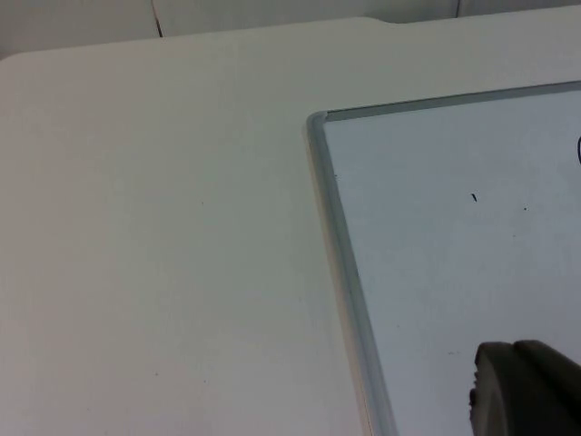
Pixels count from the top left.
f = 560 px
I'd like the distance from the camera to the surface at [450, 64]. Roughly 66.4cm.
I'd like the distance from the camera to the surface at [352, 382]. Roughly 40.6cm.
I'd like the distance from the camera to the surface at [269, 20]. Roughly 74.6cm.
I'd like the distance from the camera to the surface at [251, 39]. Roughly 72.1cm.
I'd like the distance from the camera to the surface at [403, 359]. Roughly 41.5cm.
